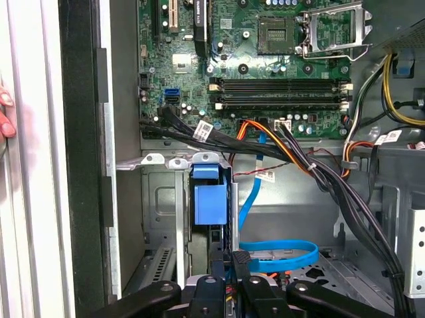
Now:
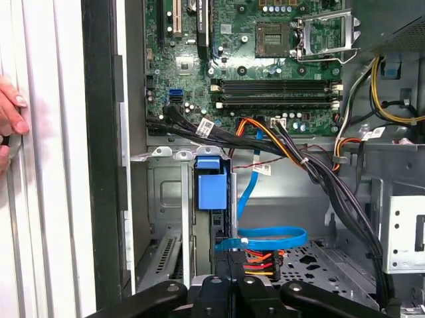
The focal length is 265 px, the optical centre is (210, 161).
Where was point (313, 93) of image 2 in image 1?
[320, 92]
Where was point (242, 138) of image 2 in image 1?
[243, 142]
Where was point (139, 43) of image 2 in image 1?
[132, 39]
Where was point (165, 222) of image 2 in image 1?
[161, 232]
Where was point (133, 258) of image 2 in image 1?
[120, 281]
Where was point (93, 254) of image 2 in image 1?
[74, 277]
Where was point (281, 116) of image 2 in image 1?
[285, 118]
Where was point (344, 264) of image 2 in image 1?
[354, 278]
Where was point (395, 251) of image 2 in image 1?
[419, 272]
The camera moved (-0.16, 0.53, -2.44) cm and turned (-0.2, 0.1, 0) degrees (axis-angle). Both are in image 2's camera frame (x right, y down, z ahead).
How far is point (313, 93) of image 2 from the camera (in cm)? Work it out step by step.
In image 1: (320, 92)
Lens distortion: small
With the camera's turn undone = (320, 92) rotated by (0.2, -0.1, 0) degrees = (320, 91)
Disparity in x = 320 - 313 = 7 px, too small to triangulate
Depth by eye ≈ 32.7 cm
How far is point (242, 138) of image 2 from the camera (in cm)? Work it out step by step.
In image 1: (243, 142)
Lens distortion: small
With the camera's turn undone = (243, 142) rotated by (0.2, -0.1, 0) degrees = (243, 141)
Disparity in y = 141 - 138 = 3 px, too small to triangulate
Depth by eye ≈ 27.4 cm
